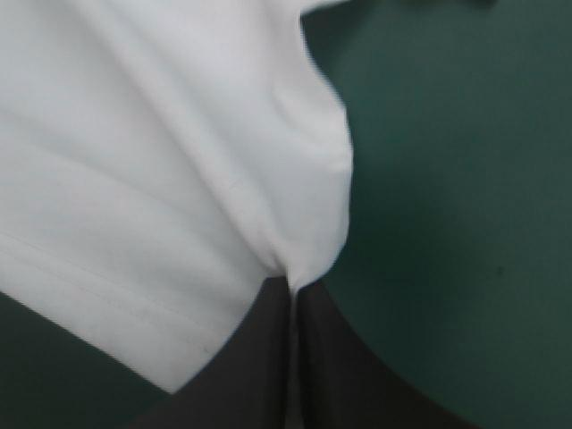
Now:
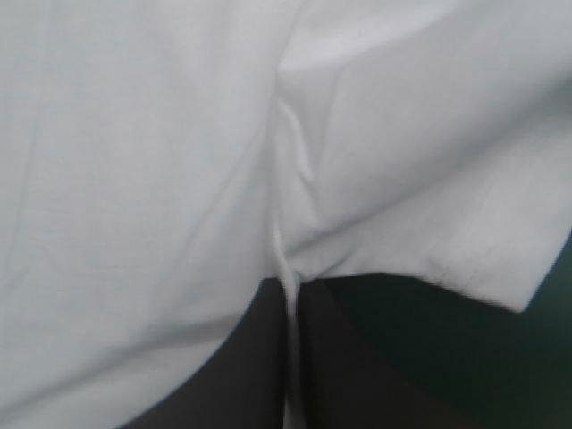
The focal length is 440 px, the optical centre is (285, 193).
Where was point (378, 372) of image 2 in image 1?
on the gripper
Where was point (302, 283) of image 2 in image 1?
on the gripper
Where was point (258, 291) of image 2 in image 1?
on the gripper
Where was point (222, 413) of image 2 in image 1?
on the gripper
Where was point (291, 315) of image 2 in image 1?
on the gripper
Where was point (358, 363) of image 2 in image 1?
on the gripper
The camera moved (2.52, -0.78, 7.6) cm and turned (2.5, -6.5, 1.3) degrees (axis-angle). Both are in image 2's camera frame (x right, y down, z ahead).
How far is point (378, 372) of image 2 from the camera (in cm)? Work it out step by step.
Match in image 1: it moves with the camera, so can't triangulate
Estimated depth ~ 7.5 cm
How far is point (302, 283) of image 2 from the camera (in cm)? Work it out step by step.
Match in image 1: it moves with the camera, so can't triangulate
Estimated depth ~ 11.3 cm
